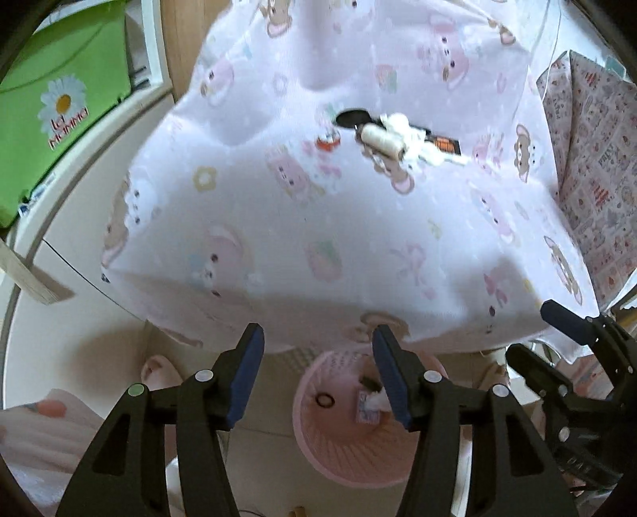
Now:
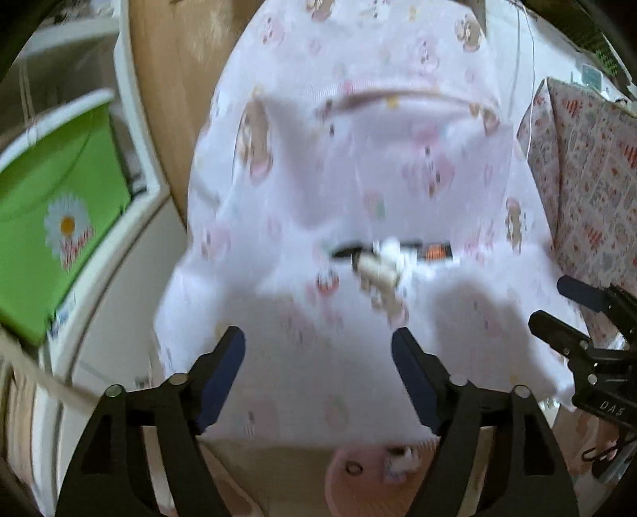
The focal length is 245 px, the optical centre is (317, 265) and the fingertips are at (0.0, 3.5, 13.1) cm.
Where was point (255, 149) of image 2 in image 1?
[276, 11]
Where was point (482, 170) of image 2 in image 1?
[496, 78]
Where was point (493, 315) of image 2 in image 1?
[502, 216]
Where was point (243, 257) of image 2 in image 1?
[244, 99]
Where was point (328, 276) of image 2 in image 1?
[329, 135]
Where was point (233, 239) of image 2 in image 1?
[238, 74]
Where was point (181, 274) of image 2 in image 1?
[172, 115]
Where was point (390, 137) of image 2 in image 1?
[410, 21]
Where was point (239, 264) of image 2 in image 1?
[238, 104]
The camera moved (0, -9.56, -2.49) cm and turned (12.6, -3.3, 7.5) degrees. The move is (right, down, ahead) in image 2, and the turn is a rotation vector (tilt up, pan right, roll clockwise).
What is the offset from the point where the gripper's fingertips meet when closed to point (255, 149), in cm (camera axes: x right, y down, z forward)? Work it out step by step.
Match in image 1: (276, 11)
Lens distortion: too large to triangulate
Estimated depth ≈ 21.9 cm
Right of the camera ≈ -6.1 cm
Down from the camera ≈ -11.5 cm
From the fingertips = (right, down, depth) - fingertips = (-6.1, -11.5, 21.9) - (0.0, 3.5, 13.1) = (-6.1, -15.0, 8.8) cm
Would closing now pinch that exact spot? no
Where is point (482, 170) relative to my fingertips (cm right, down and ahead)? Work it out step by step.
Match in image 1: (496, 78)
Lens distortion: too large to triangulate
Estimated depth ≈ 21.6 cm
Right of the camera ≈ 18.8 cm
Down from the camera ≈ -10.8 cm
From the fingertips = (right, down, depth) - fingertips = (18.8, -10.8, 21.6) - (0.0, 3.5, 13.1) = (18.8, -14.3, 8.5) cm
Would closing now pinch that exact spot? no
